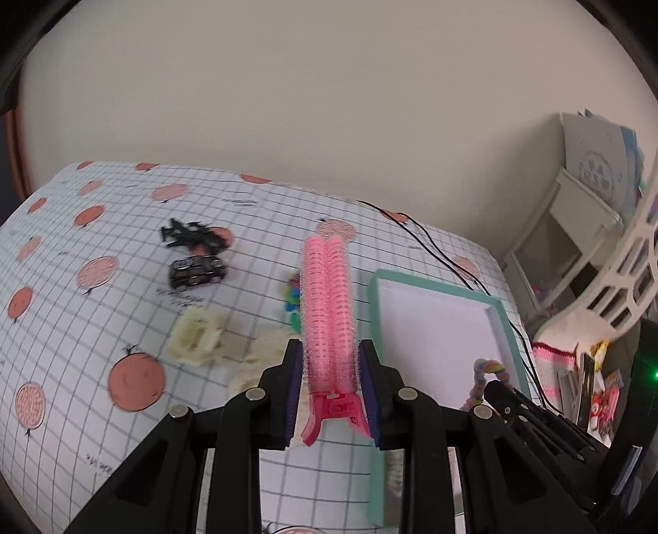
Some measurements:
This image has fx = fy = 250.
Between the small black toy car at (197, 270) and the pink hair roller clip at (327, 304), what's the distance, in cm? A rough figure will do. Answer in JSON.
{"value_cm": 21}
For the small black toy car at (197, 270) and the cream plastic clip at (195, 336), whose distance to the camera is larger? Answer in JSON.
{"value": "small black toy car"}
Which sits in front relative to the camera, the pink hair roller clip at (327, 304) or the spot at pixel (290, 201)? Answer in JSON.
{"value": "pink hair roller clip at (327, 304)"}
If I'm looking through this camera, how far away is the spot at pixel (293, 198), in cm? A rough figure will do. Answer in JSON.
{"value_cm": 45}
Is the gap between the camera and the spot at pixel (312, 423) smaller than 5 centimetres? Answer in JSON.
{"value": false}
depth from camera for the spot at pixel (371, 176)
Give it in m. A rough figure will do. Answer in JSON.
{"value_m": 0.50}
